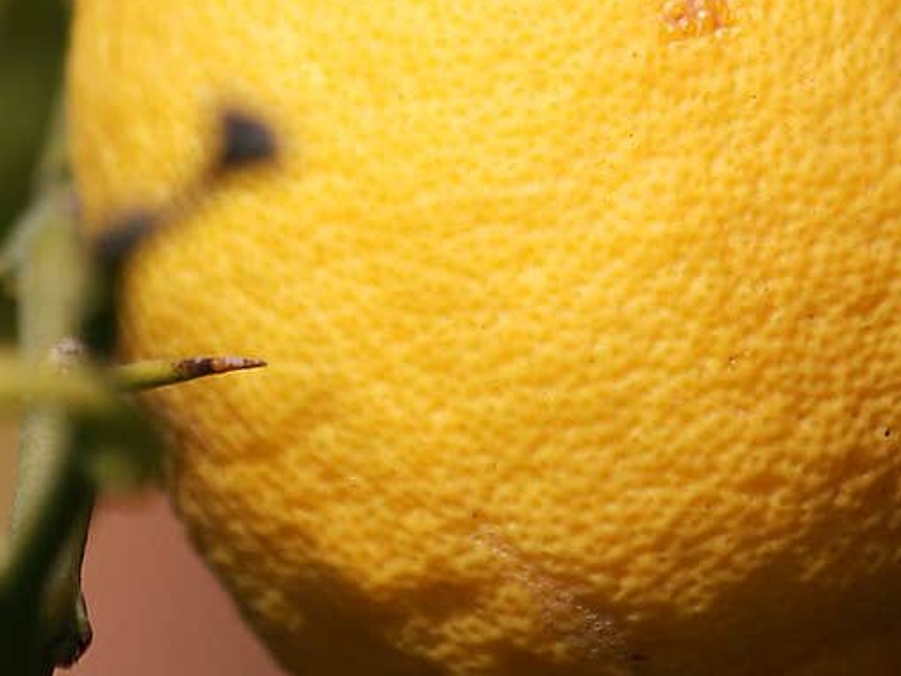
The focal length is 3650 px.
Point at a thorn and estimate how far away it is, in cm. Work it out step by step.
Pixel: (159, 220)
Opposite edges: (97, 263), (267, 124)
Size in pixels = sqrt((267 - 97)^2 + (263 - 124)^2) = 220 px
Real size ≈ 1.2 cm
Depth = focal length * real size / size in pixels = 3650 * 1.2 / 220 = 19.9 cm
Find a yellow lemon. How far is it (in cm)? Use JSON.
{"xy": [617, 170], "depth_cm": 22.0}
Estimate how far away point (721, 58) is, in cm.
22.2
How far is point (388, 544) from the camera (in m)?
0.224
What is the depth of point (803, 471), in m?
0.221
